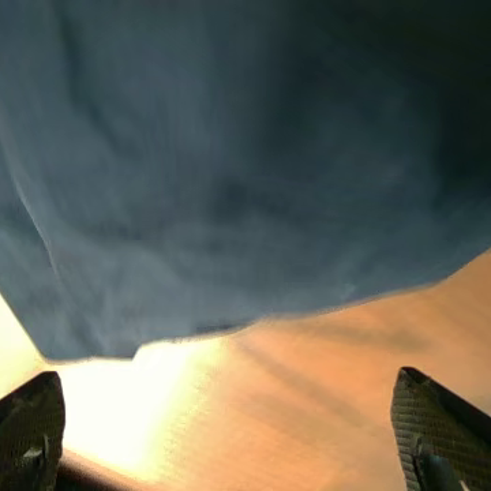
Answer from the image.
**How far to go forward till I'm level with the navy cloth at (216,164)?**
5.4 in

